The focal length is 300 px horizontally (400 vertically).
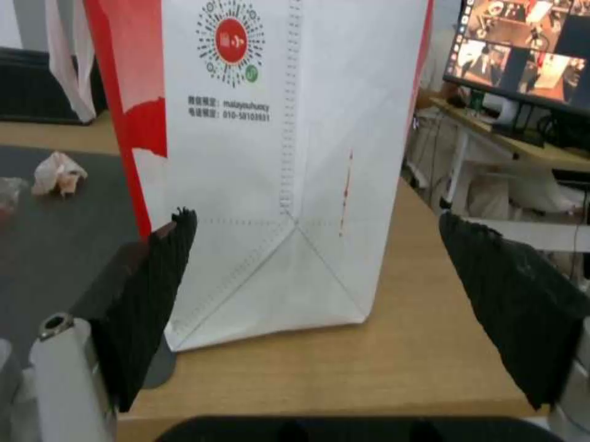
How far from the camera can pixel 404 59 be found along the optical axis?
0.233m

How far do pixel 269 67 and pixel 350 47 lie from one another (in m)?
0.060

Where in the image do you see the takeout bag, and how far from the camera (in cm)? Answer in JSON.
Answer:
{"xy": [276, 153], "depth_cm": 22.8}

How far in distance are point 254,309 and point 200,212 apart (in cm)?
8.3

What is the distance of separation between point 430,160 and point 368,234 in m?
1.565

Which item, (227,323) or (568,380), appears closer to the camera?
(568,380)

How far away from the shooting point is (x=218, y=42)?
0.652 feet

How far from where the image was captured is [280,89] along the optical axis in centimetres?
21.6

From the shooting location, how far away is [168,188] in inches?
8.74

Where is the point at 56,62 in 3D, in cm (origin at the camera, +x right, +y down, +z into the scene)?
(-19.7, -9.9, 24.4)

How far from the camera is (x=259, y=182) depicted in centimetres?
23.2

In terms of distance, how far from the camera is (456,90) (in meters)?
1.394

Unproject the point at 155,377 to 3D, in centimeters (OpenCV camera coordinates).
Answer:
(-11.9, 9.8, 25.3)

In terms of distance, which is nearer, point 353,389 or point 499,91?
point 353,389

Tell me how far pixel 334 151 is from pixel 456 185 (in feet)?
4.505

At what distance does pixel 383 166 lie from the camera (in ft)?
0.846

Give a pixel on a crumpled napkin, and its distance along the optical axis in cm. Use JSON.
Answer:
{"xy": [58, 174], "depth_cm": 42.0}

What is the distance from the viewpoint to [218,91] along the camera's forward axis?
20.7 centimetres

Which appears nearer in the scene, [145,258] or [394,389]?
[145,258]
